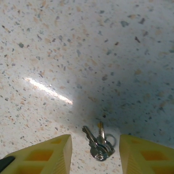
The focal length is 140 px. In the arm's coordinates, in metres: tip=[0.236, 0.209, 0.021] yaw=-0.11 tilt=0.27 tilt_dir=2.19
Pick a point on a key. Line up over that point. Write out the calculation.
Key: at (99, 143)
Spot straight below the gripper: (98, 130)
Error right in the picture ≈ 0.001 m
Error up in the picture ≈ -0.011 m
Picture right, in the arm's axes = (cos(yaw), sin(yaw)) = (cos(-0.11), sin(-0.11)) = (0.994, -0.110)
Picture up, in the arm's axes = (-sin(yaw), cos(yaw)) = (0.110, 0.994)
Move = error right × picture right + error up × picture up = 0.001 × (0.994, -0.110) + (-0.011) × (0.110, 0.994) = (0.000, -0.011) m
Goal = tip + move = (0.236, 0.209) + (0.000, -0.011) = (0.236, 0.198) m
Distance to move = √(0.000² + (-0.011)²) = 0.011 m
Lined up before the move (within 0.02 m)? 0.011 < 0.02, so yes
